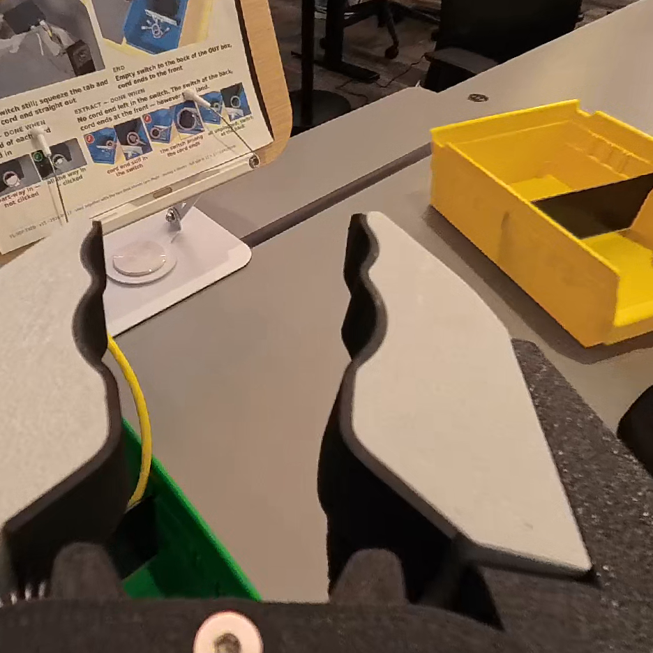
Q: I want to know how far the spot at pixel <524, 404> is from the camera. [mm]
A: 86 mm
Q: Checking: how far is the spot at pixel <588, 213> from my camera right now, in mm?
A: 670 mm
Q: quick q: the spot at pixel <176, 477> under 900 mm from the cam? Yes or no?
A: yes
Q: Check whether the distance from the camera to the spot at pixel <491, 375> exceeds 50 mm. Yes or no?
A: yes
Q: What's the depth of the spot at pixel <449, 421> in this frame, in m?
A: 0.082 m
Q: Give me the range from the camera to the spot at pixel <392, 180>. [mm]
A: 780 mm
